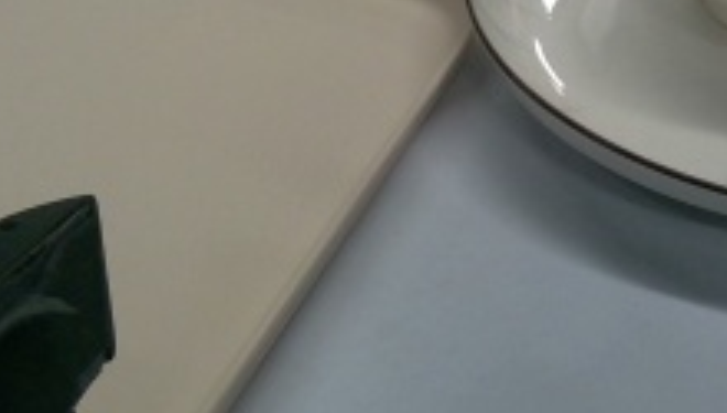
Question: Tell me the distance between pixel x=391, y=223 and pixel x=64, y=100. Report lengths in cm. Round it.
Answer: Straight line: 12cm.

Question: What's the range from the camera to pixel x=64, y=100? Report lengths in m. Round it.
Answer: Pixel x=64, y=100 sits about 0.24m away.

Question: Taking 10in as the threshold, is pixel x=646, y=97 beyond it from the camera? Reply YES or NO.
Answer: NO

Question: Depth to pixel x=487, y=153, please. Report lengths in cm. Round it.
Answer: I'd estimate 21cm.

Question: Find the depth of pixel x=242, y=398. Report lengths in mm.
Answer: 172mm.

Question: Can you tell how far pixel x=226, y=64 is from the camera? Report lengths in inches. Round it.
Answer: 10in from the camera.

